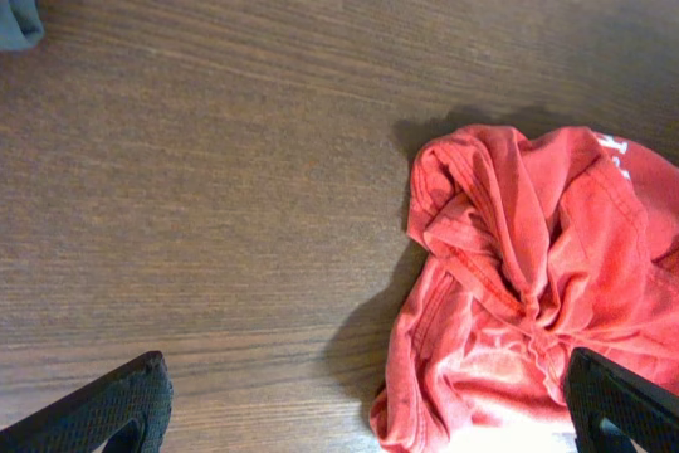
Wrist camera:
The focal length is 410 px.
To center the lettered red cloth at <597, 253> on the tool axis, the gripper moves 16 centimeters right and 7 centimeters down.
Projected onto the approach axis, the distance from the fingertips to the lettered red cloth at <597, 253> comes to 18 centimeters.
